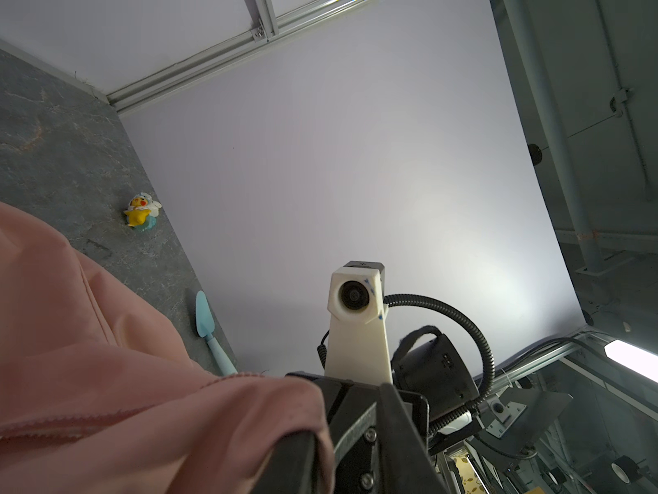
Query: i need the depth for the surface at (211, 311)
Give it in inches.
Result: approx. 26.7 in
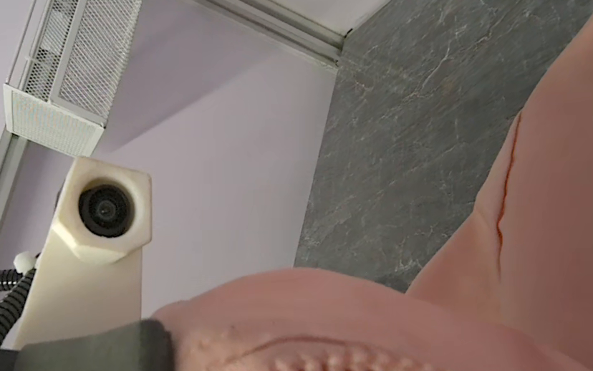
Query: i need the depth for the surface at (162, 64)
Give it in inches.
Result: approx. 26.6 in
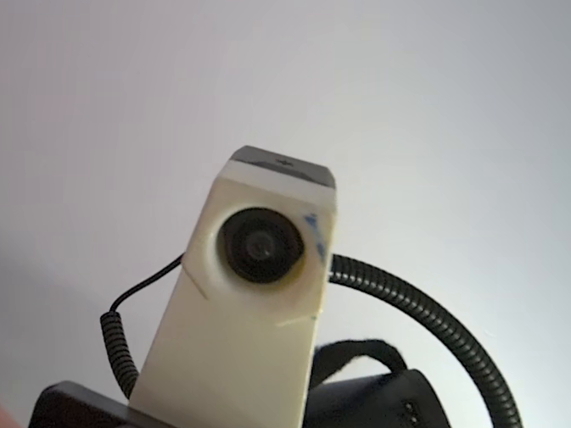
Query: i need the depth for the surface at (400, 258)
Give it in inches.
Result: approx. 31.0 in
